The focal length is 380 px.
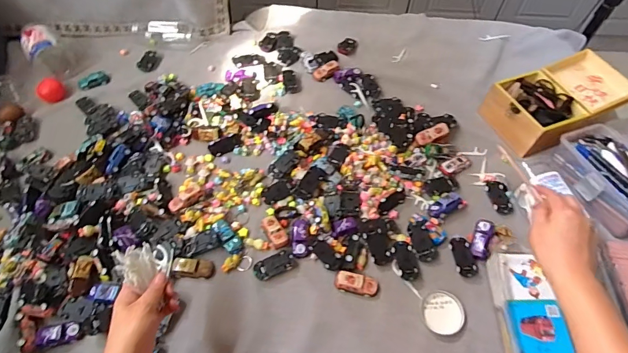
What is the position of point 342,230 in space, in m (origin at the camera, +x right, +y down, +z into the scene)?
(0.047, 0.090, 0.627)

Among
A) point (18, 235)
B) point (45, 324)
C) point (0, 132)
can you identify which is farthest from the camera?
point (0, 132)

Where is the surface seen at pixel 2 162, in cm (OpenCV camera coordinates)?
(-59.3, -2.6, 72.0)

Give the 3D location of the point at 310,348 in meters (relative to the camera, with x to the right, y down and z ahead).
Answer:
(-0.005, 0.247, 0.545)

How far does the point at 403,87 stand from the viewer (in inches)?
33.35

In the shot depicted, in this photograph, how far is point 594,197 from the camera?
0.65 meters

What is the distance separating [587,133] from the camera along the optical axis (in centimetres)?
71.8

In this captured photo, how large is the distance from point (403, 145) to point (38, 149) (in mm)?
720

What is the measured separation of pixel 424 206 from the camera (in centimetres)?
67.5

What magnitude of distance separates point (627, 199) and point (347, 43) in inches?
25.15

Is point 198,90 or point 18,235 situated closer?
point 18,235

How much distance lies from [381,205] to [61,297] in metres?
0.53

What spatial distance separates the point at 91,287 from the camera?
1.900ft

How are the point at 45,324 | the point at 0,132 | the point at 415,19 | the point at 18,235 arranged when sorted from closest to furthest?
the point at 45,324, the point at 18,235, the point at 0,132, the point at 415,19

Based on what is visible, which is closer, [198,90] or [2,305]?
[2,305]

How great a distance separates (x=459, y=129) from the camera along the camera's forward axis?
0.78 meters

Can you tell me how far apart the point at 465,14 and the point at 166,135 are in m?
1.30

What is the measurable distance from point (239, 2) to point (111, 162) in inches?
43.28

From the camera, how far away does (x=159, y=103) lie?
2.538 ft

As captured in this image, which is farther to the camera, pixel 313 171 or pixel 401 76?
pixel 401 76

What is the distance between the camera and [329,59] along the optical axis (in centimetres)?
87.2

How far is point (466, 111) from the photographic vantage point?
32.10 inches

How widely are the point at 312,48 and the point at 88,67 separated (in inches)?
20.69
